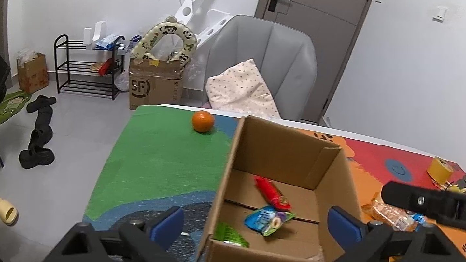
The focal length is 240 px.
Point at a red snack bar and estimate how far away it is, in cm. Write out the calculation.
Location: (268, 190)
Opposite edges: (255, 175), (285, 210)
Span in pixels = sqrt((285 - 255)^2 + (210 - 175)^2) = 46 px
Real span ≈ 6.7 cm
Distance = focal length * real span / span in pixels = 240 * 6.7 / 46 = 35.0 cm
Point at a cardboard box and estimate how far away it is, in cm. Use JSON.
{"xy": [308, 168], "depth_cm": 37.2}
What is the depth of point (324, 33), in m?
1.777
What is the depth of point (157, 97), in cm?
163.8
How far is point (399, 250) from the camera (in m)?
0.082
